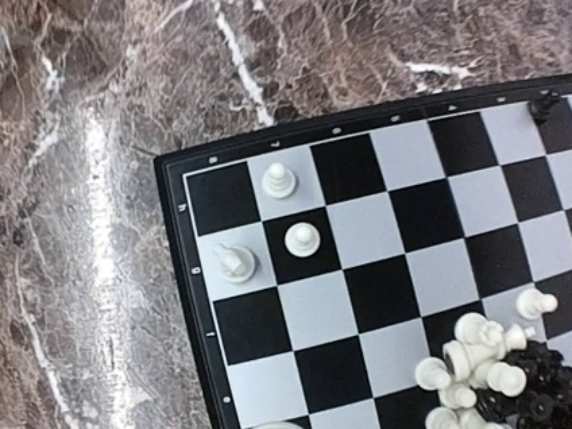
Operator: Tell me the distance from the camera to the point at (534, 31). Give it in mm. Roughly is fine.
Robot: Depth: 262 mm.
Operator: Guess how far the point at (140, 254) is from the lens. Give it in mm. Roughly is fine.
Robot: Looks like 235 mm.
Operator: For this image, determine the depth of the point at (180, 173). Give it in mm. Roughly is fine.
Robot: About 226 mm from the camera.
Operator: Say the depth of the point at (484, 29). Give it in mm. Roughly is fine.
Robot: About 262 mm from the camera.
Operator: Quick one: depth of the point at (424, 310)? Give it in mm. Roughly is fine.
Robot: The depth is 212 mm.
